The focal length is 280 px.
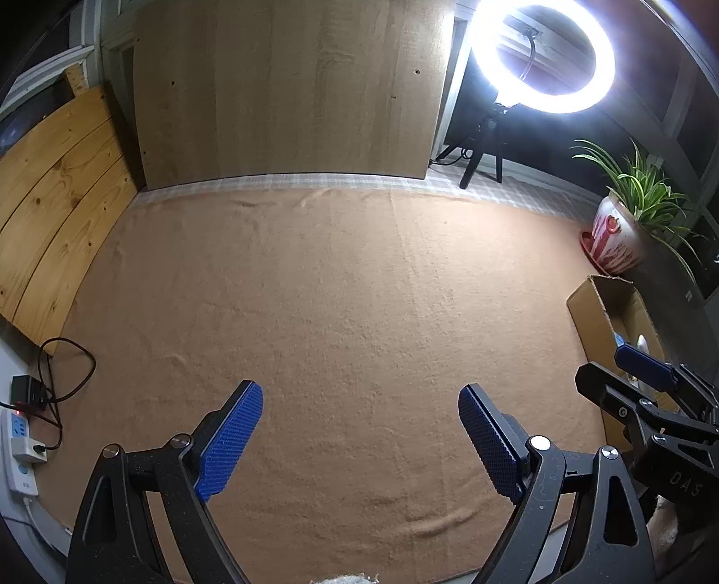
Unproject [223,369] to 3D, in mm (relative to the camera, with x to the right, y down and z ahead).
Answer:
(-134, 62, 242)

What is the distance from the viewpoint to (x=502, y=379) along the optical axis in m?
0.27

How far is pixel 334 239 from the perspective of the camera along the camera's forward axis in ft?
1.17

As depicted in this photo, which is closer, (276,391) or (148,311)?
(276,391)

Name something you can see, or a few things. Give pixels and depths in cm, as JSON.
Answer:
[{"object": "tan blanket", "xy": [351, 306], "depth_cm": 30.1}]

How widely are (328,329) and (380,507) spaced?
7.10 inches

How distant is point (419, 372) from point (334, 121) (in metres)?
0.41

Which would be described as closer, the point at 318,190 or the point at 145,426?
the point at 145,426

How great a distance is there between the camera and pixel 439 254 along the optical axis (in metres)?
0.36

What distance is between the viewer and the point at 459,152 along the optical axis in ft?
1.87

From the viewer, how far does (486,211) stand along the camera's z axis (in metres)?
0.45

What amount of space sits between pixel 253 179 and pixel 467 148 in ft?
1.62

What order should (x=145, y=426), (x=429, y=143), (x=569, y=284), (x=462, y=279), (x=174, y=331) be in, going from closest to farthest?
(x=145, y=426), (x=174, y=331), (x=462, y=279), (x=569, y=284), (x=429, y=143)

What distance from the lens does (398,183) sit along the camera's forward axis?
46.3cm

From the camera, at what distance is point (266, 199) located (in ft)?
1.28

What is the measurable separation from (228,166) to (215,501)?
19.56 inches

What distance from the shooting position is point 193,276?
0.979 feet

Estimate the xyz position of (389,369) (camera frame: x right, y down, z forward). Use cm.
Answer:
(2.9, 6.3, 26.4)
